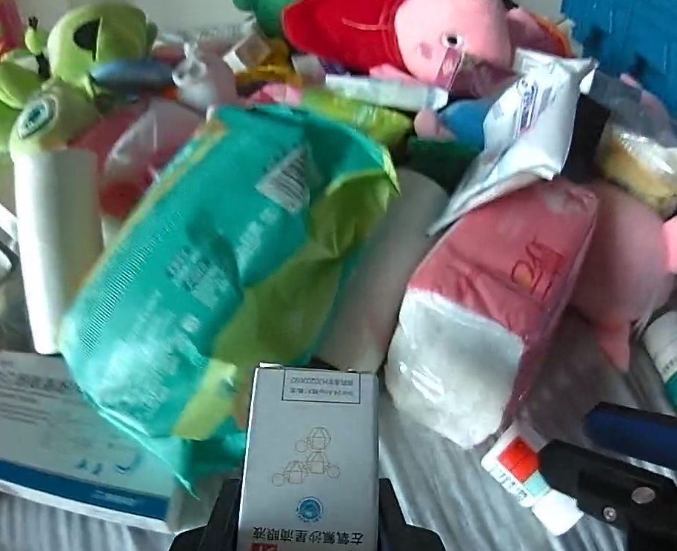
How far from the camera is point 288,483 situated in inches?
3.76

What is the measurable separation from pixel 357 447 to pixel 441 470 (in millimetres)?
182

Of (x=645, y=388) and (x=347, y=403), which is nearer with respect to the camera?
(x=347, y=403)

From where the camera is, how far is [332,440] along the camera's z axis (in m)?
0.103

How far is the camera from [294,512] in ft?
0.300

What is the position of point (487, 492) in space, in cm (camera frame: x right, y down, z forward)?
(9.4, 12.8, 24.6)

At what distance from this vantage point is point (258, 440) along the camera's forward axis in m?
0.102

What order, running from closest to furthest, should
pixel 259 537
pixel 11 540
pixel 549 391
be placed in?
pixel 259 537
pixel 11 540
pixel 549 391

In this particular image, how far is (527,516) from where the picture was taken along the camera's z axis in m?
0.235

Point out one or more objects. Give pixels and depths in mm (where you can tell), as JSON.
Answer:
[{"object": "red-dressed pig plush", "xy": [413, 19]}, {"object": "white box", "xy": [309, 490], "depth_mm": 95}, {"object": "green diaper pack", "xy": [228, 268]}]

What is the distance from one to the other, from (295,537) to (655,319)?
384 mm

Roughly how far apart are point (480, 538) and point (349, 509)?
7.27 inches

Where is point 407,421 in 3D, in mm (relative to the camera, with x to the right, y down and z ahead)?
(44, 91, 278)

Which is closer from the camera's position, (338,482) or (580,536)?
(338,482)

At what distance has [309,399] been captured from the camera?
10.9cm

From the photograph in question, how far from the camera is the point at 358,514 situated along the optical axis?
3.62 inches

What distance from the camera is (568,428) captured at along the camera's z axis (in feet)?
0.909

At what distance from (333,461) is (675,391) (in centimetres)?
35.2
